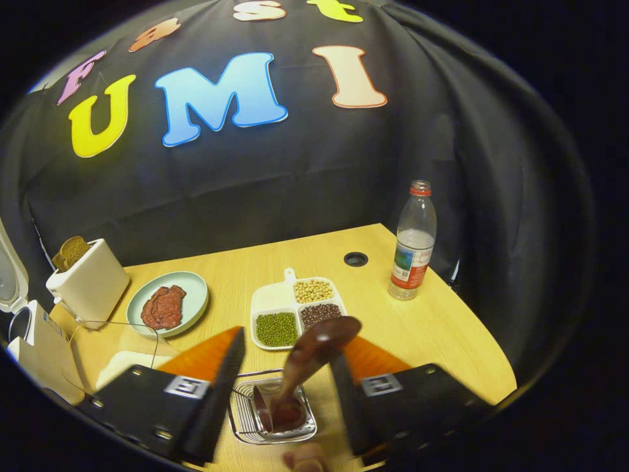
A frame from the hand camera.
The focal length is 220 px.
> how far away is the spot at pixel (x=293, y=95) from the camera in this shot
Reply in plain English.
16.0 inches, roughly.
> Farther one, the spot at pixel (x=339, y=286) or the spot at pixel (x=383, y=99)? Reply in plain English.
It would be the spot at pixel (x=383, y=99).
> Tell me how far into the scene the spot at pixel (x=379, y=274) sits, measured from the camera. Reply in plain English.
Around 15.2 inches.
> I want to know how far the spot at pixel (x=270, y=213) is from the camera. Reply in plain English.
Approximately 20.5 inches.
> Looking at this photo, what's the depth of the spot at pixel (x=120, y=252)? Reply in plain English.
Looks like 18.5 inches.
> Depth reading at the spot at pixel (x=341, y=173)? Reply in plain English.
It's about 20.2 inches away.
